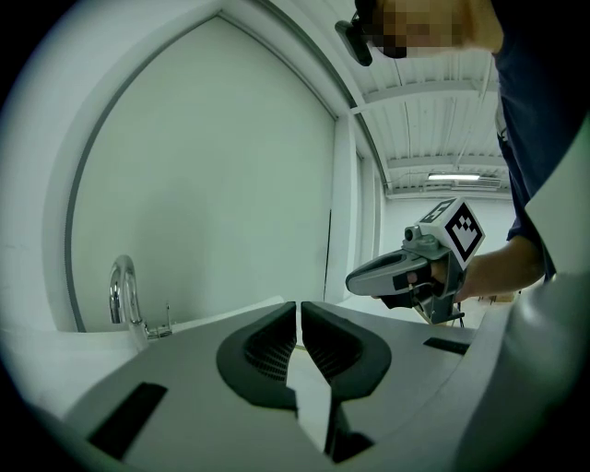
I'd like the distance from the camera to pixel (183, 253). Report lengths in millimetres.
415
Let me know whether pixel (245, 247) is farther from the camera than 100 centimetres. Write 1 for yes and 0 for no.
0
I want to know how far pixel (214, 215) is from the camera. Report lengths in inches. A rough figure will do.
20
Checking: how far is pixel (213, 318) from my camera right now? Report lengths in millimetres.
350
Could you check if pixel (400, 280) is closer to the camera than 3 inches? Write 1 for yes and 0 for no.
0
